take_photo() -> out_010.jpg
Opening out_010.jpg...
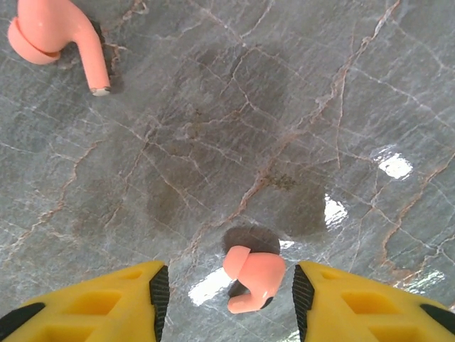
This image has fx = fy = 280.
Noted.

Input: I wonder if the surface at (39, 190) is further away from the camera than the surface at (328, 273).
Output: yes
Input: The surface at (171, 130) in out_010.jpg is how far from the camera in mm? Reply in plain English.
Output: The depth of the surface at (171, 130) in out_010.jpg is 96 mm.
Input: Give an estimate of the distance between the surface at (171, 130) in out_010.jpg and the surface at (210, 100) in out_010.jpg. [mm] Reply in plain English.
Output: The Euclidean distance from the surface at (171, 130) in out_010.jpg to the surface at (210, 100) in out_010.jpg measures 17 mm.
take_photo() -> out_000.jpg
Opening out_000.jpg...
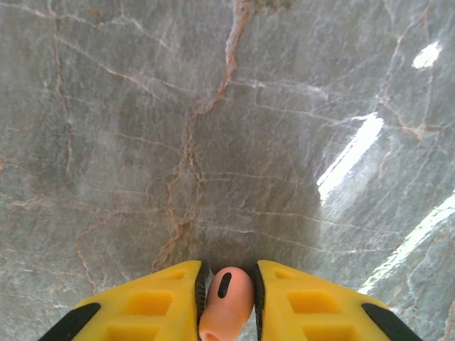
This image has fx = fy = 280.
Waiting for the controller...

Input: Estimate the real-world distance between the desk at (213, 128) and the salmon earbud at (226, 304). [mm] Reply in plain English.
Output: The estimated distance from the salmon earbud at (226, 304) to the desk at (213, 128) is 50 mm.
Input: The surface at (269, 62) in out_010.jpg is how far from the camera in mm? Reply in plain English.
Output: The image puts the surface at (269, 62) in out_010.jpg at a depth of 88 mm.
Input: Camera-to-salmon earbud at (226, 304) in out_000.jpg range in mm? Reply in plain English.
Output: The estimated depth of the salmon earbud at (226, 304) in out_000.jpg from the camera is 79 mm.
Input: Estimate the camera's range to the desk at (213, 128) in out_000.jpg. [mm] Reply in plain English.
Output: From where the picture was taken, the desk at (213, 128) in out_000.jpg is about 72 mm away.
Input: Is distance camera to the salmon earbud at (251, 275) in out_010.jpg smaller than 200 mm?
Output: yes
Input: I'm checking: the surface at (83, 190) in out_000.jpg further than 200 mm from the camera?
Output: no
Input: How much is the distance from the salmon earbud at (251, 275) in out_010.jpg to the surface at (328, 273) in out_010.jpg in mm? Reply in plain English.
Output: The real-world distance between the salmon earbud at (251, 275) in out_010.jpg and the surface at (328, 273) in out_010.jpg is approximately 31 mm.
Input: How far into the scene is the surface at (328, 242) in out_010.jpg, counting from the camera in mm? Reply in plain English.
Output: Relative to the camera, the surface at (328, 242) in out_010.jpg sits at a depth of 106 mm.
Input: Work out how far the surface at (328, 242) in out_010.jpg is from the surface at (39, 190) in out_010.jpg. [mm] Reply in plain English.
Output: distance from the surface at (328, 242) in out_010.jpg to the surface at (39, 190) in out_010.jpg is roughly 112 mm
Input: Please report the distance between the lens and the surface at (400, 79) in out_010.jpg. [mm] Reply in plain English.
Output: In camera coordinates, the surface at (400, 79) in out_010.jpg has a depth of 88 mm.
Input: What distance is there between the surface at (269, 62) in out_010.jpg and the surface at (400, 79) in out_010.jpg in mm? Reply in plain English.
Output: The segment joining the surface at (269, 62) in out_010.jpg and the surface at (400, 79) in out_010.jpg has a length of 42 mm.
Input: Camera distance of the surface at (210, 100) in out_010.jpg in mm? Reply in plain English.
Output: The surface at (210, 100) in out_010.jpg sits 92 mm from the camera.
